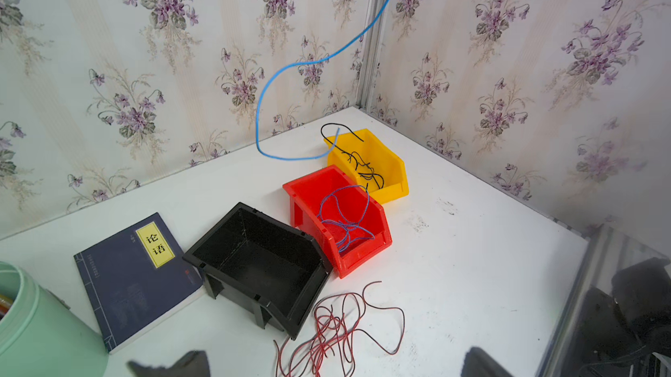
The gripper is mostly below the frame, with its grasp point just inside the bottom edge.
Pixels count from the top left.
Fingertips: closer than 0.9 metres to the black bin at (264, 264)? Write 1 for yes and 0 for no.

1

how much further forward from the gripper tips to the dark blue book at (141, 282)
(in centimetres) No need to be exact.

Approximately 25 centimetres.

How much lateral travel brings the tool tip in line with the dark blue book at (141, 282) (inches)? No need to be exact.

Left by 12 inches.

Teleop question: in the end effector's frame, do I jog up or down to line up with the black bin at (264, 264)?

Down.

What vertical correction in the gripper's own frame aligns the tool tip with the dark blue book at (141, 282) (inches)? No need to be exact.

Down by 7 inches.

